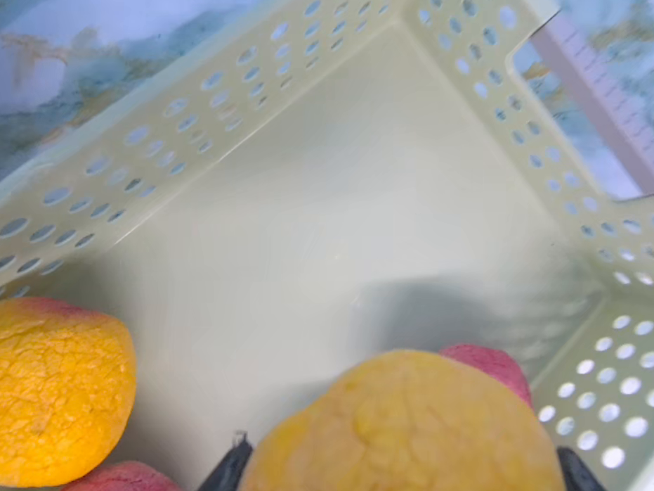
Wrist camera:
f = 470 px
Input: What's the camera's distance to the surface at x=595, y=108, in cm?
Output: 18.0cm
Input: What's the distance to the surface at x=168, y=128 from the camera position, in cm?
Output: 18.1cm
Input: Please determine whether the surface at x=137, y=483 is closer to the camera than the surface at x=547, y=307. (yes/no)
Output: Yes
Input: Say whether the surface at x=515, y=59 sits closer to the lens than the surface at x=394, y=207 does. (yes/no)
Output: Yes
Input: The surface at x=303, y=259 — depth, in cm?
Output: 23.9cm
